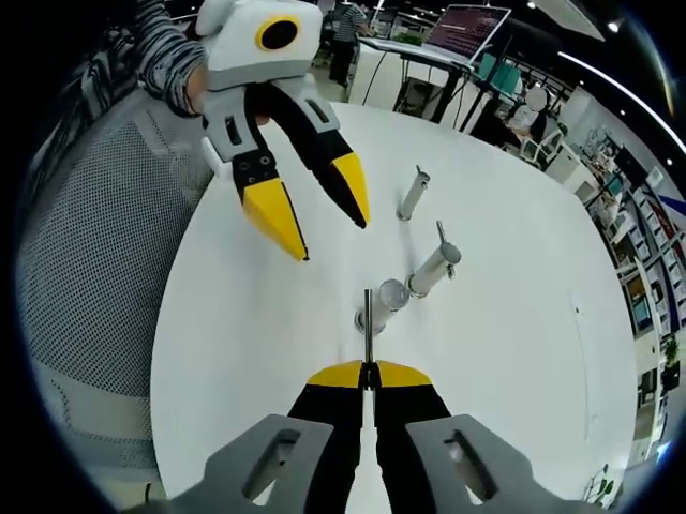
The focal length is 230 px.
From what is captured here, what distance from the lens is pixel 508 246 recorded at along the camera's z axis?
276 millimetres

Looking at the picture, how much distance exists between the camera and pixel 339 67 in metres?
2.322

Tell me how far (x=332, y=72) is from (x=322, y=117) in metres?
3.521

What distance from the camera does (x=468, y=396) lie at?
0.163 meters

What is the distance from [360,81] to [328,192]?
6.434 feet

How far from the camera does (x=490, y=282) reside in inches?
9.24

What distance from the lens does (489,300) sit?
0.221 metres

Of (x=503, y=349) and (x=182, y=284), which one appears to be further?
(x=503, y=349)

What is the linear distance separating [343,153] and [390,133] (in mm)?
297

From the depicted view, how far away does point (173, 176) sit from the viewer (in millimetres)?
189

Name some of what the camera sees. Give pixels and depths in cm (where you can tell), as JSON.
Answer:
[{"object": "bare pin", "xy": [386, 300], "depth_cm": 13.1}, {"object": "cotter pin", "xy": [368, 315]}]

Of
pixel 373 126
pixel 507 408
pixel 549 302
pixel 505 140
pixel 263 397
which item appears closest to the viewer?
pixel 263 397

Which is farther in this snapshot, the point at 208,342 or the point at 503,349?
the point at 503,349

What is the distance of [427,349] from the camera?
18.2 centimetres

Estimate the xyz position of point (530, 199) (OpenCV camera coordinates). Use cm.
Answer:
(38.4, -13.8, 38.0)

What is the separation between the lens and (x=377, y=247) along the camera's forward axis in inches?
8.94

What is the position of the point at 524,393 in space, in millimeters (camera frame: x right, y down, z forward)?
(189, 148, 168)

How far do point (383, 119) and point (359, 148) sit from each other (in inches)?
6.05
